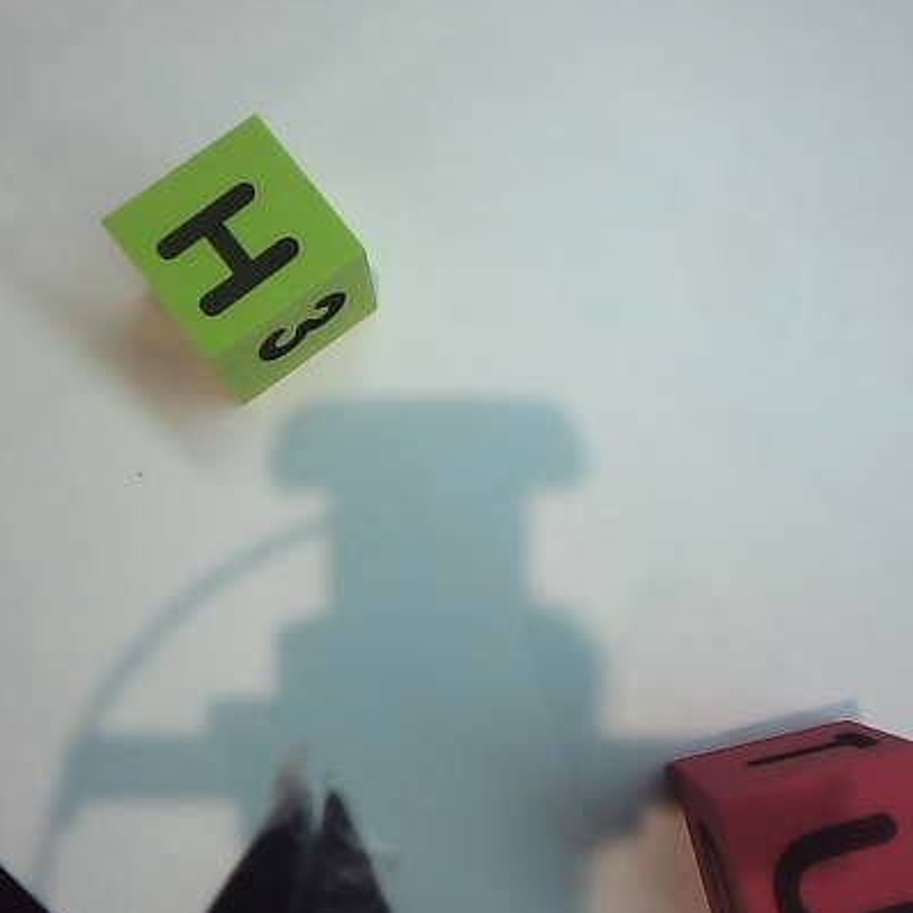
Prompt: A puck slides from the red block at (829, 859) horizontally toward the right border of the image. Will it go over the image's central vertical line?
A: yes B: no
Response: B: no

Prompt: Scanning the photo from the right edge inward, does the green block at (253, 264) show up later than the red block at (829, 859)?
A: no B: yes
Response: B: yes

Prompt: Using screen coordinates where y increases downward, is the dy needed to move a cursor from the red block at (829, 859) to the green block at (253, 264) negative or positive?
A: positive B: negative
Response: B: negative

